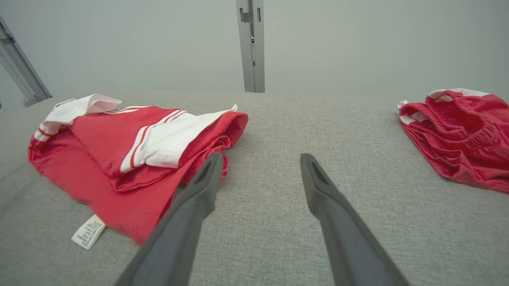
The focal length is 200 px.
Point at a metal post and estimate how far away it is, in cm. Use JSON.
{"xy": [250, 44], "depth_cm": 63.6}
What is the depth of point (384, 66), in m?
0.595
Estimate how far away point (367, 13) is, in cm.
52.7
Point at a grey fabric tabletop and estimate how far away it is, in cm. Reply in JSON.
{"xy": [278, 130], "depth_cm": 28.0}
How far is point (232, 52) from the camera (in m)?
0.661
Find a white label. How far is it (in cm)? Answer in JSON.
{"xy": [88, 232], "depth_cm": 17.5}
